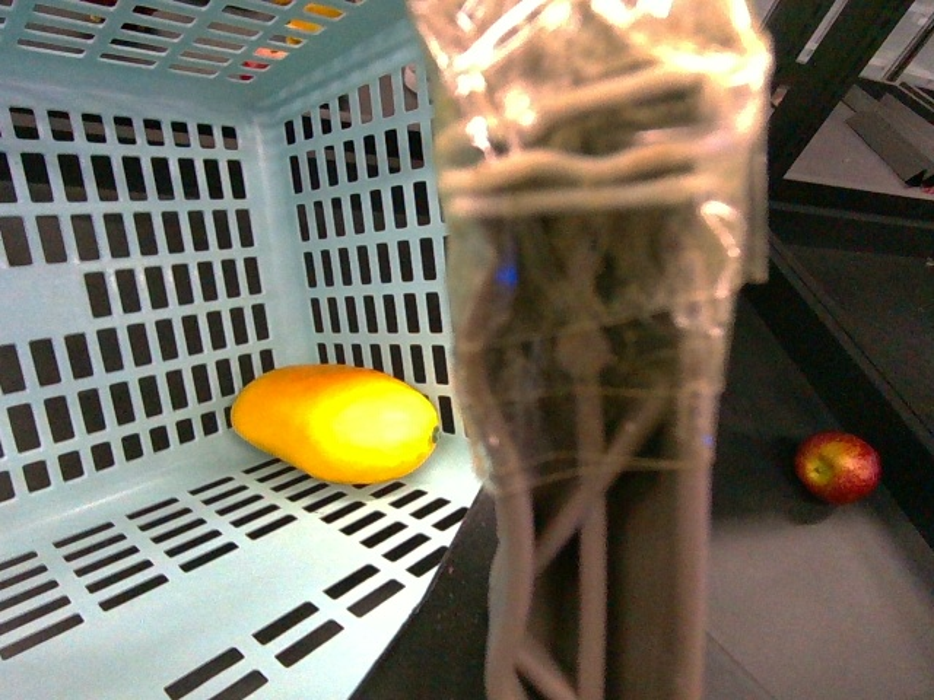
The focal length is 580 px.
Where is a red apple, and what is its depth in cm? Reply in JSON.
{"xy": [835, 467], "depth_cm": 66.3}
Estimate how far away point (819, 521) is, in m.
0.66
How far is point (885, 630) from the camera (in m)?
0.58
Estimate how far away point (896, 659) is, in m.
0.56
